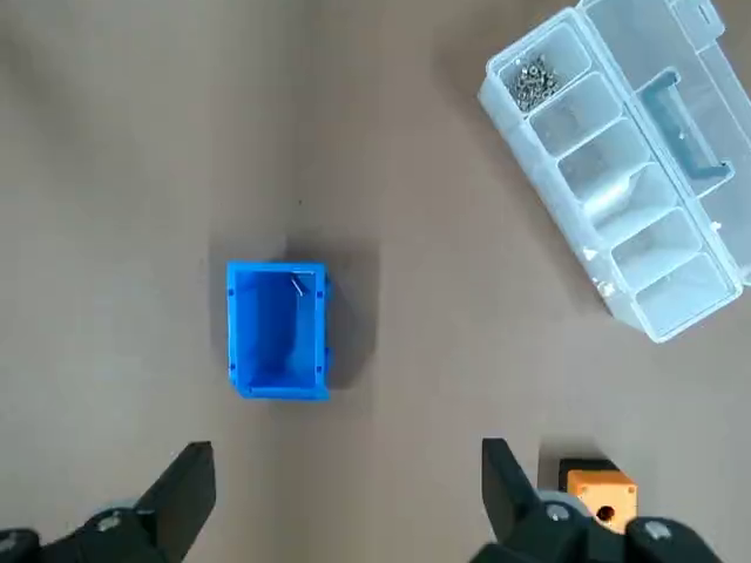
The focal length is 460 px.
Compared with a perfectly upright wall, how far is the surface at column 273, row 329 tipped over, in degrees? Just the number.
90
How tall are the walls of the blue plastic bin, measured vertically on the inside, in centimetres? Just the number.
7.5
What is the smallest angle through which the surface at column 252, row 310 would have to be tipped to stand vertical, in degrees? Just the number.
7
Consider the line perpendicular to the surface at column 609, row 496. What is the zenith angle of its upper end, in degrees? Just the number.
0
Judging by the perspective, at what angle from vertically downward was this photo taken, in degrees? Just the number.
6
